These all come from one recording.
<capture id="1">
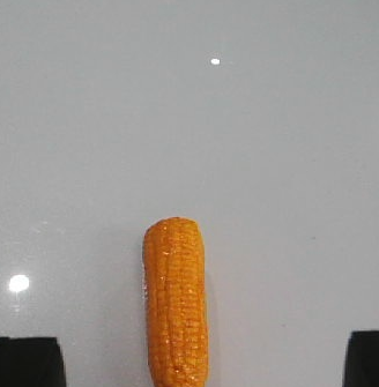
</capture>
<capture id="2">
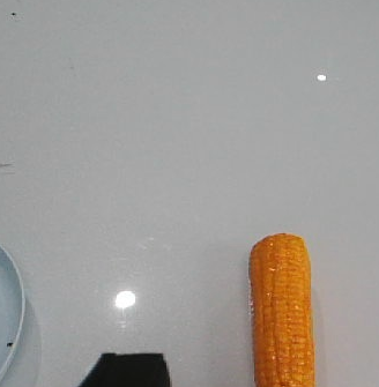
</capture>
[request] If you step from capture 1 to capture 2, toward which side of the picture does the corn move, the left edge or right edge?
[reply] right edge
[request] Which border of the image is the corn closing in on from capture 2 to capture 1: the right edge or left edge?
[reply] left edge
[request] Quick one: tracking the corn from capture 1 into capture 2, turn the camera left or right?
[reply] right
